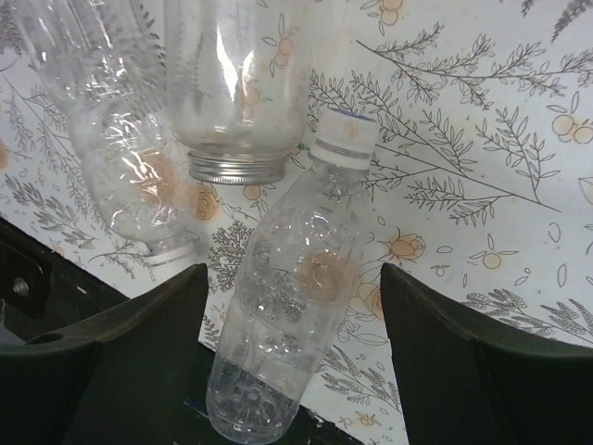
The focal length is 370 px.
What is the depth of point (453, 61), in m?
0.18
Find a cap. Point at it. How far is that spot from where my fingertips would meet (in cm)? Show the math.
Where the fingertips would meet: pixel (293, 273), depth ≈ 14.9 cm
Cap: pixel (346, 134), depth ≈ 16.9 cm
Ahead = object depth - fingertip depth = 16.9 - 14.9 = 2.0 cm
Right of the fingertips ≈ 2.5 cm
Down from the fingertips ≈ -6.2 cm
Distance = √(ahead² + right² + down²) = √(2.0² + 2.5² + (-6.2)²) = 7.0 cm
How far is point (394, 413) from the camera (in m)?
0.25
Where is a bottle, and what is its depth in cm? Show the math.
Pixel: (237, 55)
Edge pixels: (168, 92), (308, 92)
Size in pixels = 308 - 168 = 140 px
Actual size ≈ 7.2 cm
Distance from the camera = focal length × actual size / size in pixels = 370 × 7.2 / 140 = 19.0 cm
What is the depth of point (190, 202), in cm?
25.8
